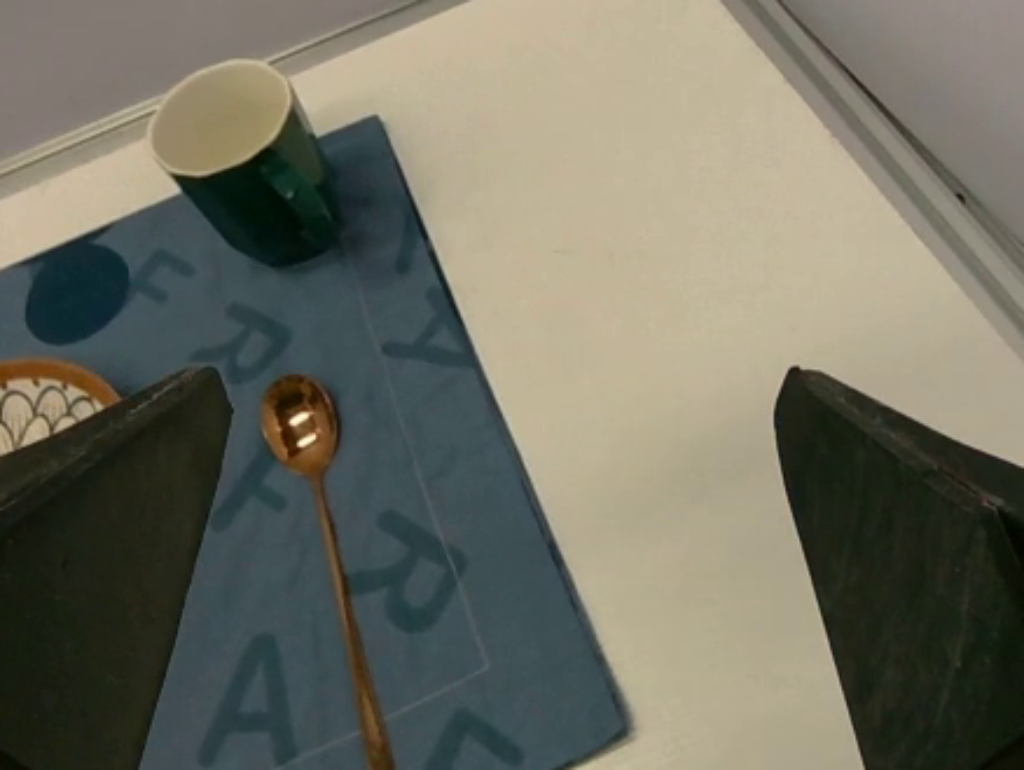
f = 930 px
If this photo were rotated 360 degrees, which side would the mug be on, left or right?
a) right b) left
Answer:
b) left
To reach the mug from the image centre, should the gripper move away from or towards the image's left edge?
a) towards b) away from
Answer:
a) towards
